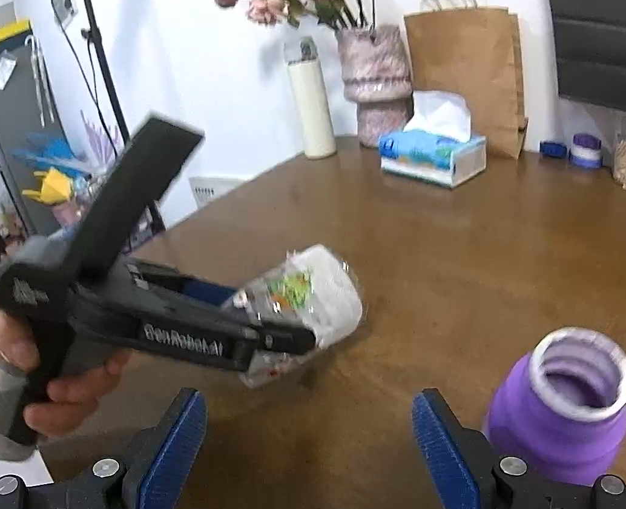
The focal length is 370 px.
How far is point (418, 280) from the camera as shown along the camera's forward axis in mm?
328

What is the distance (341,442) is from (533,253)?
268 millimetres

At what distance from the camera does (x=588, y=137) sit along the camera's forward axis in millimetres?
496

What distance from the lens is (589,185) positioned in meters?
0.446

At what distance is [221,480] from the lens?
0.189 m

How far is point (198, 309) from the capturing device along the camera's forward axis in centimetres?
16.3

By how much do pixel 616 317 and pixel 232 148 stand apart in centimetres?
116.2

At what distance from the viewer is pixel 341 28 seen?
2.032 ft

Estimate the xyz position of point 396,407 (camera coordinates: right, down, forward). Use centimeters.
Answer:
(5.3, 9.5, 21.7)

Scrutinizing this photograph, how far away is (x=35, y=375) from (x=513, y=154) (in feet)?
2.266

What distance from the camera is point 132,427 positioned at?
0.763 ft

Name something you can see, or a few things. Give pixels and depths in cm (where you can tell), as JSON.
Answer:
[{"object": "cup", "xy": [309, 301], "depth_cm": 22.7}, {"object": "purple open-necked bottle", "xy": [563, 404]}]

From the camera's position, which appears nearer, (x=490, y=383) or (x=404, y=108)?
(x=490, y=383)

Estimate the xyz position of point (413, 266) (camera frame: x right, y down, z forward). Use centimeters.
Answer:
(9.6, 1.0, 34.8)

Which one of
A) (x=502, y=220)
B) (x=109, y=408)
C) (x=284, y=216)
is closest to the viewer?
(x=109, y=408)

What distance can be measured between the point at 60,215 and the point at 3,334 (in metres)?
2.654

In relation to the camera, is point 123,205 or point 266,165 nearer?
point 123,205

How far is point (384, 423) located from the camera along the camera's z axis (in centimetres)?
20.8
